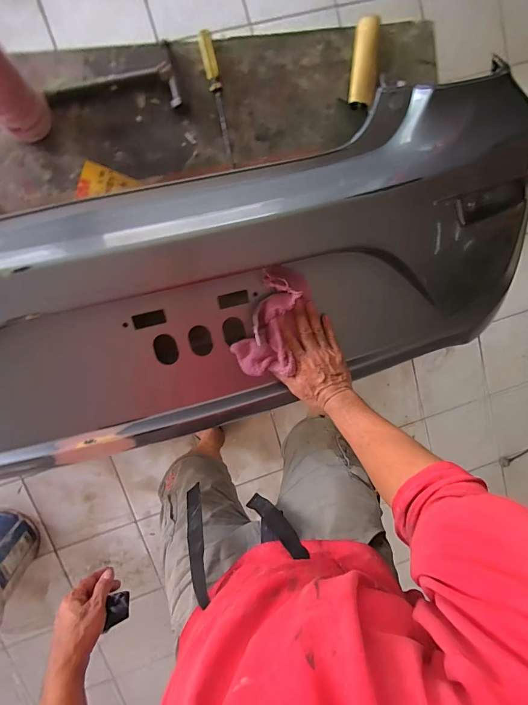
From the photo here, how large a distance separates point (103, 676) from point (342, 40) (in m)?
1.980

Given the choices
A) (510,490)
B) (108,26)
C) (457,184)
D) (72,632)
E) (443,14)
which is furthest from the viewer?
(510,490)

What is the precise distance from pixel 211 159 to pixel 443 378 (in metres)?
1.220

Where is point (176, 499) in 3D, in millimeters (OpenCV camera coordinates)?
(-177, 296, 690)

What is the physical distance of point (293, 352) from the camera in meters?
0.562

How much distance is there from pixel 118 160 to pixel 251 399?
0.460 metres

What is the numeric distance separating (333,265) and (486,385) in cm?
93.6

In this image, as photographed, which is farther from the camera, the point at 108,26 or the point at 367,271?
the point at 108,26

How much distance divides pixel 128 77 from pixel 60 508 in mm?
1284

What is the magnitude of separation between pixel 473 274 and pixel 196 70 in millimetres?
694

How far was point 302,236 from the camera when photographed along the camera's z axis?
2.382 feet

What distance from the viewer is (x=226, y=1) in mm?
1057

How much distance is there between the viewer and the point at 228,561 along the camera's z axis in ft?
1.775

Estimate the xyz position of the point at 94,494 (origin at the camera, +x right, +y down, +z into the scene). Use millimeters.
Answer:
(-611, 511, 1231)

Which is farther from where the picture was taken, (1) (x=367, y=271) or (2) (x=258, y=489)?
(2) (x=258, y=489)

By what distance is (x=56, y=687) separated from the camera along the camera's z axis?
0.429 metres

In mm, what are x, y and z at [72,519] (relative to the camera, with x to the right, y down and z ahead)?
(-687, 599, 1224)

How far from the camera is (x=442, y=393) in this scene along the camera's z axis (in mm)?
1388

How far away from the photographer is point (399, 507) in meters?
0.373

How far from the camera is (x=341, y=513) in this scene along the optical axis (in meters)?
0.553

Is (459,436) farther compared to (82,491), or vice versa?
(459,436)

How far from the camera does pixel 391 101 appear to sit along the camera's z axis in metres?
0.586

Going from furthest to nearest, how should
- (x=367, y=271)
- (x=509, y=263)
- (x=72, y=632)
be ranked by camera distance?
(x=367, y=271) → (x=509, y=263) → (x=72, y=632)
